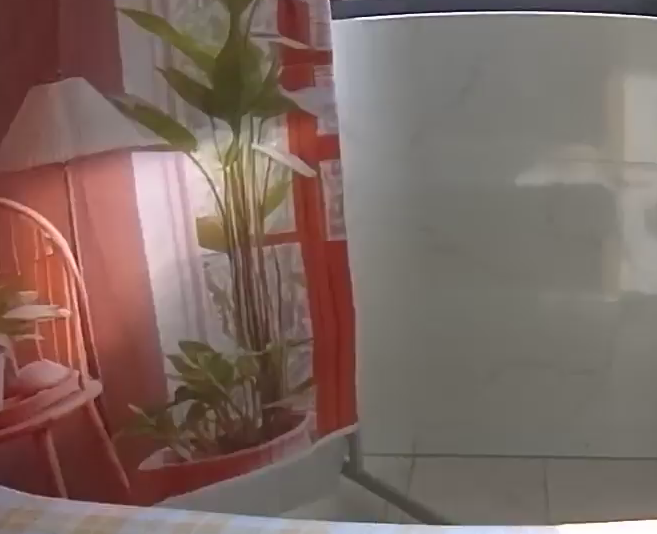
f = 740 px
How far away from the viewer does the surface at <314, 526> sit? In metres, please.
About 0.676 m.
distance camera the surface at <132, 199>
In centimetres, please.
It's 113.2 cm away.
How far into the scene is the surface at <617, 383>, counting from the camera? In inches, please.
The surface at <617, 383> sits about 61.1 in away.
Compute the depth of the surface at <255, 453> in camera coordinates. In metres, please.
The camera is 1.326 m from the surface at <255, 453>.
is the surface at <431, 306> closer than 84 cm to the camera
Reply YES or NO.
NO
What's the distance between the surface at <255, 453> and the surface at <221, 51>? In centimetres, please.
About 70.7 cm.
